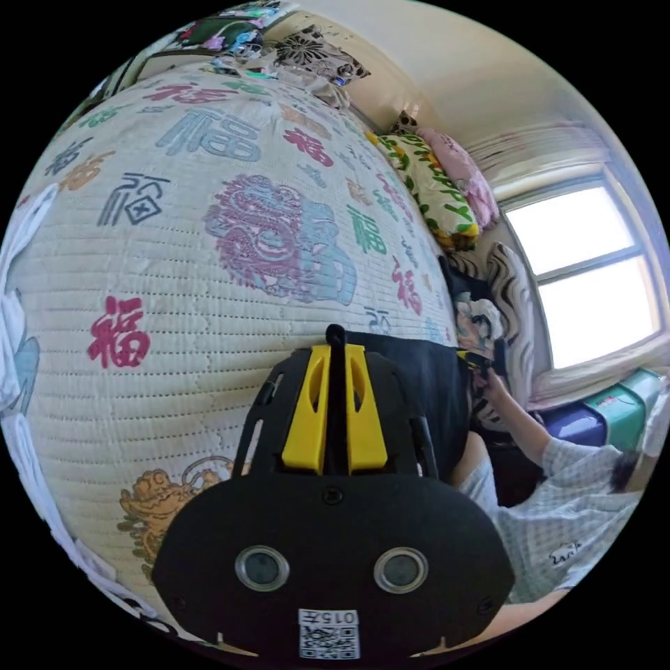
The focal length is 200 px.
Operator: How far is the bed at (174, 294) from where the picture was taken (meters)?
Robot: Roughly 0.11 m from the viewpoint.
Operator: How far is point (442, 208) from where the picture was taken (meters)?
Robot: Roughly 0.83 m from the viewpoint.
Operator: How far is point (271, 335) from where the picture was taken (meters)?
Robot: Roughly 0.16 m from the viewpoint.
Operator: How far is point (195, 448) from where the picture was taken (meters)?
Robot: Roughly 0.10 m from the viewpoint.
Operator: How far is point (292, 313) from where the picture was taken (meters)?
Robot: Roughly 0.18 m from the viewpoint.
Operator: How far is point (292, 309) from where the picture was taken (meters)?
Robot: Roughly 0.18 m from the viewpoint.
